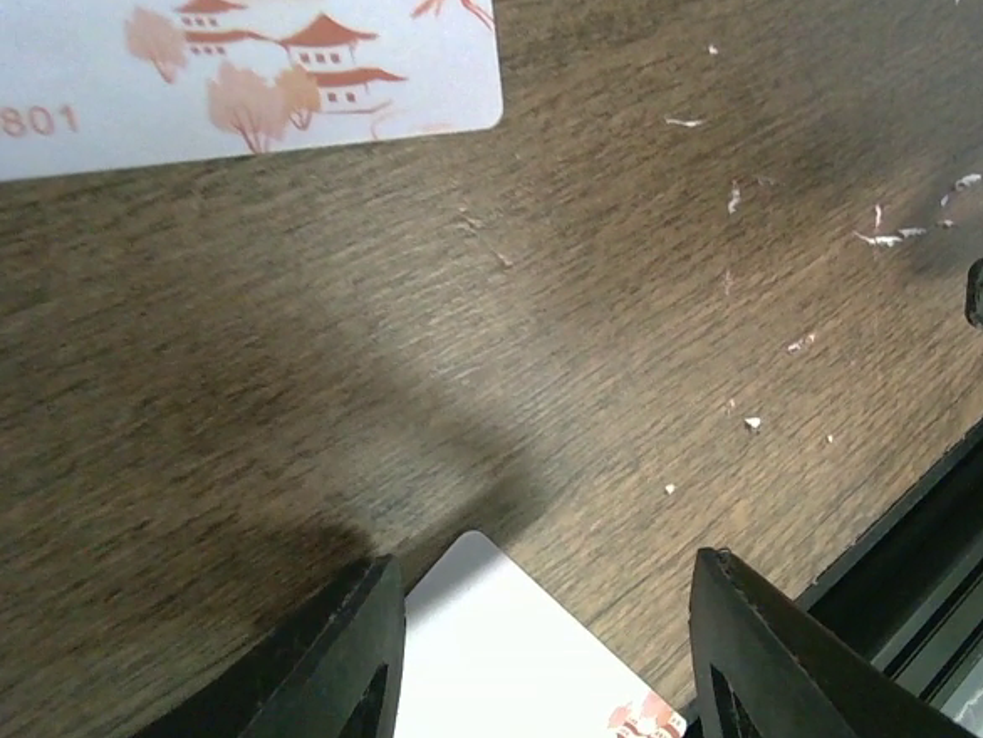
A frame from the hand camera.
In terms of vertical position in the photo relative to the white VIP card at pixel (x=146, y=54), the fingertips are further down.
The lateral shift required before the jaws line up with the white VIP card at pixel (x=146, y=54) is 4.2 cm to the left.
